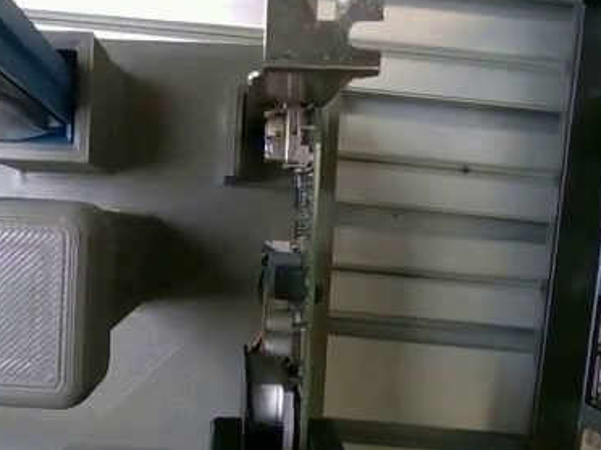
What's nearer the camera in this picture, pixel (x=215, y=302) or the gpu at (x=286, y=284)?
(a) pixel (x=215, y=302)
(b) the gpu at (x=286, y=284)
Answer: b
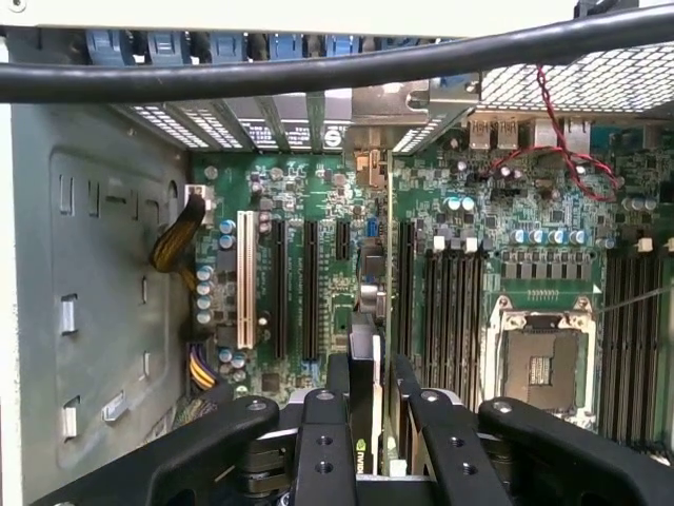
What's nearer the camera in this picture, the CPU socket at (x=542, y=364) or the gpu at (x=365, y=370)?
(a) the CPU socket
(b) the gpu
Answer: b
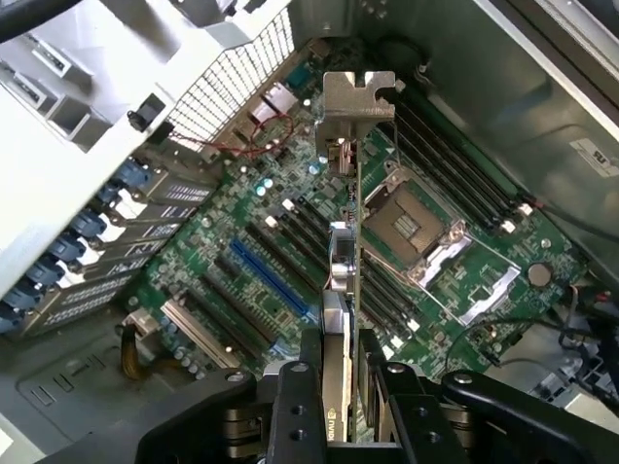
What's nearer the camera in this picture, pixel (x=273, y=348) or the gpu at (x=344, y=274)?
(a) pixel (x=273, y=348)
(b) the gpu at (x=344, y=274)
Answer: b
